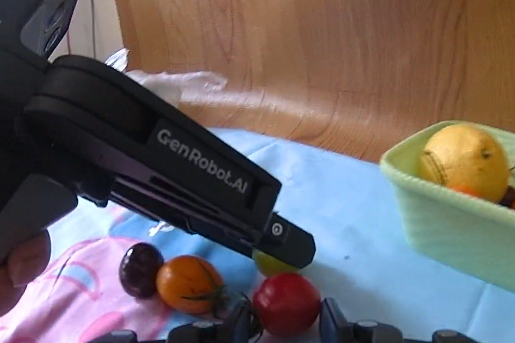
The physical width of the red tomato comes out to 2.6 centimetres.
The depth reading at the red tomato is 13.7 centimetres.
